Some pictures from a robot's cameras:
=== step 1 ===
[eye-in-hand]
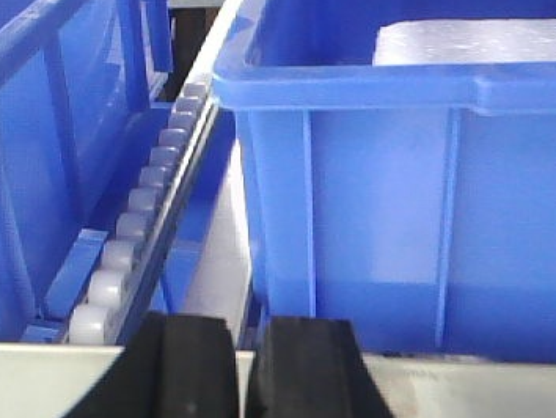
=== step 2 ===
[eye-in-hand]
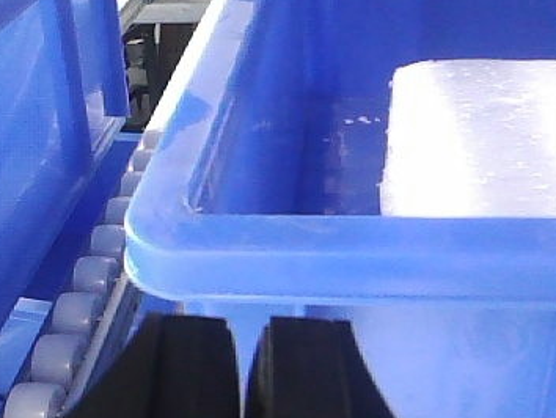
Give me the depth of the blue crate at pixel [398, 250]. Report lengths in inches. 7.0
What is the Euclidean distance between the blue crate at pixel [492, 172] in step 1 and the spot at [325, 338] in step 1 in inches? 11.3
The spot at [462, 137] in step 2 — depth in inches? 16.7
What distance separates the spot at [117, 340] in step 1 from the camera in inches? 19.2
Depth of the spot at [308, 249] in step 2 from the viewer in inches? 7.0
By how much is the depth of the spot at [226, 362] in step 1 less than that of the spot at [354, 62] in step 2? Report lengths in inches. 20.5
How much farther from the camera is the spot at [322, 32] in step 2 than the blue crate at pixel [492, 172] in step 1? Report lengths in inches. 9.4
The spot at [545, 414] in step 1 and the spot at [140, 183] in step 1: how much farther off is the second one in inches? 8.5
